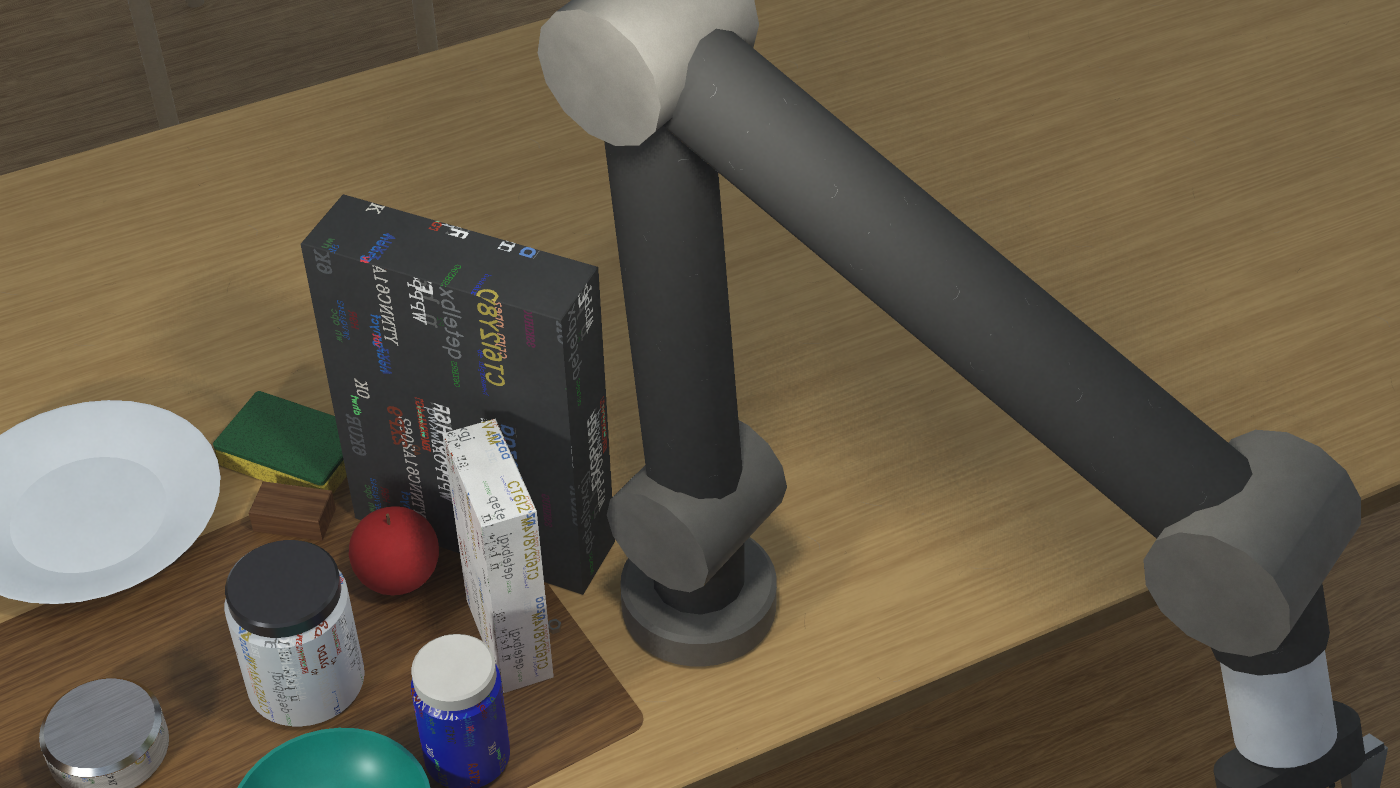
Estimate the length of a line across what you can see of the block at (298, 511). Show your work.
Real span ≈ 6.4 cm
Edge pixels: (252, 505), (332, 516)
Apparent span = √((332 - 252)² + (516 - 505)²) = 81 px
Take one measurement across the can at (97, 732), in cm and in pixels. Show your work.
Real span ≈ 8.9 cm
Edge pixels: (40, 732), (168, 732)
Apparent span = 168 - 40 = 128 px
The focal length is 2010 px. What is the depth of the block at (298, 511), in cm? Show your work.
Depth = focal length · real span / apparent span = 2010 · 6.4 / 81 = 158.8 cm
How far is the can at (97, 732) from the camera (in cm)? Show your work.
Depth = focal length · real span / apparent span = 2010 · 8.9 / 128 = 139.8 cm
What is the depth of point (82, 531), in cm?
158.7
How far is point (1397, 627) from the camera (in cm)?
229.4
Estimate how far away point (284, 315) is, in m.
1.766
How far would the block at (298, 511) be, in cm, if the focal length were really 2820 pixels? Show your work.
Depth = focal length · real span / apparent span = 2820 · 6.4 / 81 = 222.8 cm
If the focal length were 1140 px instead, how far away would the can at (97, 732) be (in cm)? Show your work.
Depth = focal length · real span / apparent span = 1140 · 8.9 / 128 = 79.3 cm
